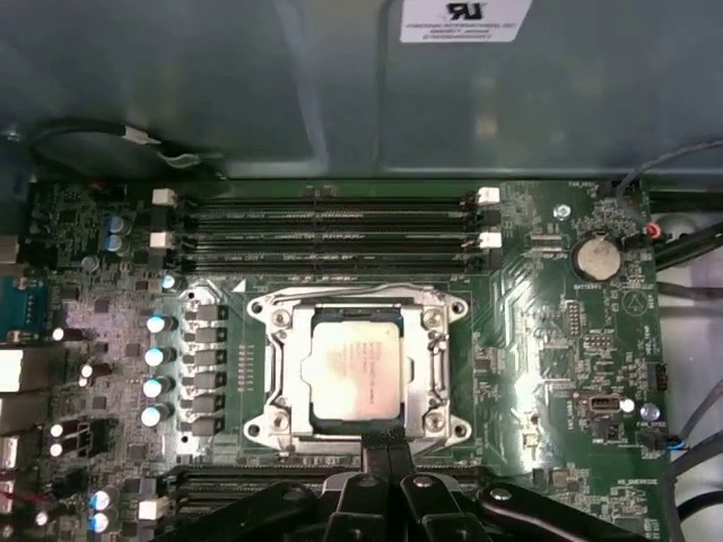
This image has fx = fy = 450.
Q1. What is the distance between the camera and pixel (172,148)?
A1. 0.193 meters.

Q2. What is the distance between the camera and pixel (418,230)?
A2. 0.214 meters.

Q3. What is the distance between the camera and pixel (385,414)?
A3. 0.197 meters.

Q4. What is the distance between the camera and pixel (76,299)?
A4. 0.212 meters.

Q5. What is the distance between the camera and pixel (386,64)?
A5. 0.129 meters.

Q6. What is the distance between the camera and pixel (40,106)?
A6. 0.153 meters.

